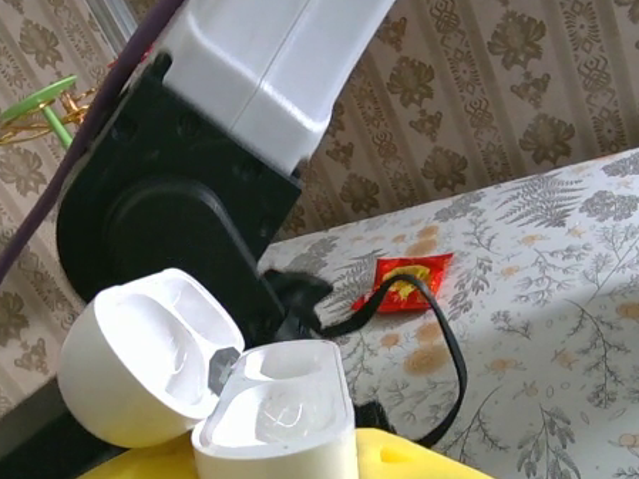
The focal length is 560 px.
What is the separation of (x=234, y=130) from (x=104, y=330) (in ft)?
0.343

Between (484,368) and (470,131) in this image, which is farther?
(470,131)

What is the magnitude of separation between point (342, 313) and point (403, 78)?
0.352 meters

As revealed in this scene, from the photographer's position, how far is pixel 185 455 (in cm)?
7.4

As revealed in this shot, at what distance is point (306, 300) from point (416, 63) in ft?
2.098

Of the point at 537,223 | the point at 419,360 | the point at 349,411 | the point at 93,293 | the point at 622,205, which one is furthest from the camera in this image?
the point at 537,223

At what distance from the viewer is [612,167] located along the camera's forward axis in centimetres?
65.2

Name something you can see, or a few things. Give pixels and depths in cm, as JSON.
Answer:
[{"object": "white charging case", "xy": [275, 464], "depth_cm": 6.1}]

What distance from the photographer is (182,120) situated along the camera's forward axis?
0.151m

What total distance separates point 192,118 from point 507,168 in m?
0.705

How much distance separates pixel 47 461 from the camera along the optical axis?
0.534ft

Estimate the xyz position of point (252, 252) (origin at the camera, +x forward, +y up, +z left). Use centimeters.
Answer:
(16.4, -0.4, 2.0)

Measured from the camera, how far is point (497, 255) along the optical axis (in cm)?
59.0

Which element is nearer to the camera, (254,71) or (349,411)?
(349,411)

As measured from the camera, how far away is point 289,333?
18.7 centimetres

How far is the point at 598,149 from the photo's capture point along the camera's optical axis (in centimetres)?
73.7

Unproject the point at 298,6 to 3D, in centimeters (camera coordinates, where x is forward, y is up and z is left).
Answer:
(16.8, 7.0, 0.7)

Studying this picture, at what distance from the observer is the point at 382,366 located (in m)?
0.504
